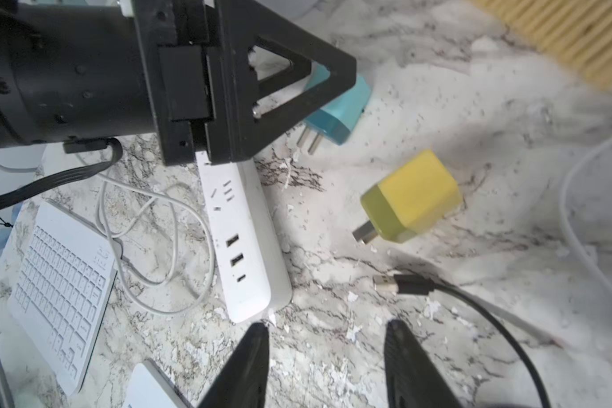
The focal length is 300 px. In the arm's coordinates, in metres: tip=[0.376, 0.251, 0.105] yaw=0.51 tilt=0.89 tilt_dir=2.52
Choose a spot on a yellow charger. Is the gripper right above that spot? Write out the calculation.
Yellow charger: at (412, 198)
Going straight down, the gripper lands at: (397, 311)
Error right in the picture ≈ 0.022 m
Error up in the picture ≈ 0.053 m
Picture right, in the arm's axes = (cos(yaw), sin(yaw)) = (cos(0.51), sin(0.51)) = (0.873, 0.488)
Picture up, in the arm's axes = (-sin(yaw), cos(yaw)) = (-0.488, 0.873)
Move = error right · picture right + error up · picture up = 0.022 · (0.873, 0.488) + 0.053 · (-0.488, 0.873) = (-0.007, 0.057) m
Target = tip + move = (0.376, 0.251) + (-0.007, 0.057) = (0.369, 0.308) m
Length of the move = √((-0.007)² + 0.057²) = 0.057 m
Lined up (within 0.02 m)? 0.057 ≥ 0.02, so no
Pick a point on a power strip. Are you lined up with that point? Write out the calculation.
Power strip: at (240, 238)
Going straight down, the gripper lands at: (397, 311)
Error right in the picture ≈ -0.104 m
Error up in the picture ≈ 0.042 m
Picture right, in the arm's axes = (cos(yaw), sin(yaw)) = (cos(0.51), sin(0.51)) = (0.873, 0.488)
Picture up, in the arm's axes = (-sin(yaw), cos(yaw)) = (-0.488, 0.873)
Move = error right · picture right + error up · picture up = -0.104 · (0.873, 0.488) + 0.042 · (-0.488, 0.873) = (-0.111, -0.014) m
Target = tip + move = (0.376, 0.251) + (-0.111, -0.014) = (0.265, 0.237) m
Length of the move = √((-0.111)² + (-0.014)²) = 0.112 m
Lined up (within 0.02 m)? 0.112 ≥ 0.02, so no
